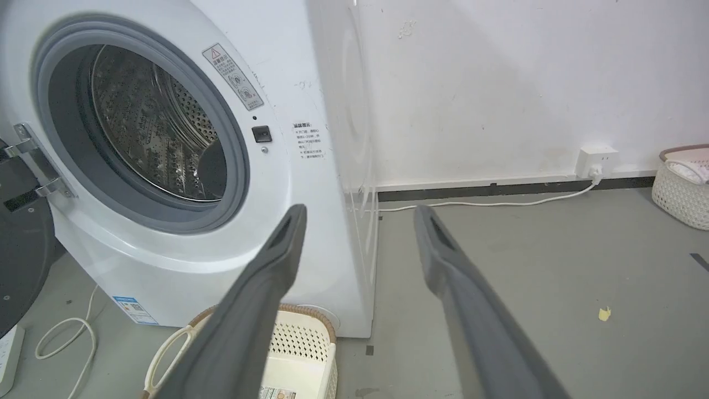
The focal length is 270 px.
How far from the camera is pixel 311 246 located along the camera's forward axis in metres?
0.430

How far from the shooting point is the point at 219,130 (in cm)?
35.6

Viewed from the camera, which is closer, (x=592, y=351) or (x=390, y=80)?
(x=592, y=351)

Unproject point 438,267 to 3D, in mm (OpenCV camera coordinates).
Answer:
(27, 23, 86)

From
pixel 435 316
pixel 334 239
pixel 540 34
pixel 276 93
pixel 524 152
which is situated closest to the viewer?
pixel 276 93

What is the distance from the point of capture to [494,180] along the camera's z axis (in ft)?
2.915

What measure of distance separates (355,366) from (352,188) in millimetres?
378

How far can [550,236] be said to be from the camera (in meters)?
0.754

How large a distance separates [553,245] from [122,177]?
1.027m

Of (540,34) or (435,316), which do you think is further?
(540,34)

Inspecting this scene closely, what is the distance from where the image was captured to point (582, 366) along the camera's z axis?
48.3cm

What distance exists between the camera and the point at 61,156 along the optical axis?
0.424 metres

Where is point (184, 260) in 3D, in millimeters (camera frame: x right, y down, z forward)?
(-327, 127, 522)

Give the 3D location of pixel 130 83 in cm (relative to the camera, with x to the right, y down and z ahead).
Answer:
(-42.0, -21.1, 50.0)

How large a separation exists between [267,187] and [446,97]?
0.610 meters

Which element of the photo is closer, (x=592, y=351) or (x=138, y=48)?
(x=138, y=48)

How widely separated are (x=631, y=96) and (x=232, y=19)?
39.93 inches

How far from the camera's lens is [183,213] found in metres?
0.511

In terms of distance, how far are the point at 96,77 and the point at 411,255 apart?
0.784 m

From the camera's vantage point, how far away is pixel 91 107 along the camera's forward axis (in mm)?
453

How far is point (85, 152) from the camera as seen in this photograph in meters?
0.451

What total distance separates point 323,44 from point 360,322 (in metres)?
0.481

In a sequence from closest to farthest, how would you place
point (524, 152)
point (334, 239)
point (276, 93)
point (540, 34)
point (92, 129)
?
point (276, 93) < point (334, 239) < point (92, 129) < point (540, 34) < point (524, 152)
